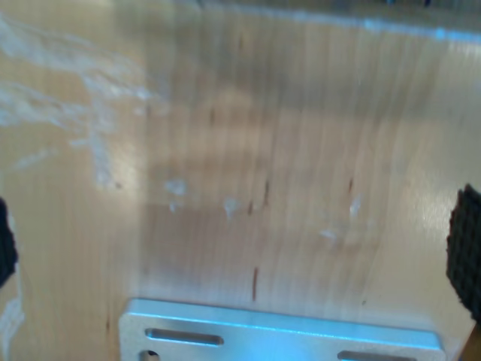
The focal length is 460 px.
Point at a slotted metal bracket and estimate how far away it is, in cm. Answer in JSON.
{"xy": [278, 331], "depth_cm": 18.7}
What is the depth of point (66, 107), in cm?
15.3
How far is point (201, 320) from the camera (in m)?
0.187
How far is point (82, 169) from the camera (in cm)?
16.3
